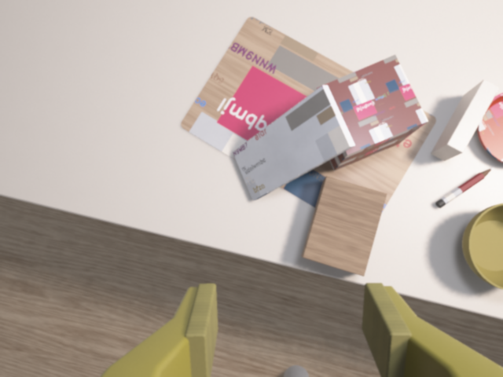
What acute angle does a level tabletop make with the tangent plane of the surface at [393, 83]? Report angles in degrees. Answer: ~0 deg
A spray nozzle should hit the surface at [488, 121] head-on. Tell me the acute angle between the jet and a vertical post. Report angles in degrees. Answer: ~0 deg
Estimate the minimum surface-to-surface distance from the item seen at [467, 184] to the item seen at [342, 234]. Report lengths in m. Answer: ~0.08 meters
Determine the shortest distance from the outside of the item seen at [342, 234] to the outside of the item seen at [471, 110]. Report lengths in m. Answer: ~0.10 meters
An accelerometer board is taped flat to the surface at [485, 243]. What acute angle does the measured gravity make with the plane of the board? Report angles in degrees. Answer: ~90 deg
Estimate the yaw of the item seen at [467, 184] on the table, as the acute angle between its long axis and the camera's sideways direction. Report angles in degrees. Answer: ~34 deg
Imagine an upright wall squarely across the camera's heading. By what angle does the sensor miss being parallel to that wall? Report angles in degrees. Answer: ~82 deg
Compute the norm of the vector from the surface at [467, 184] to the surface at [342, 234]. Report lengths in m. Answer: ~0.19 meters
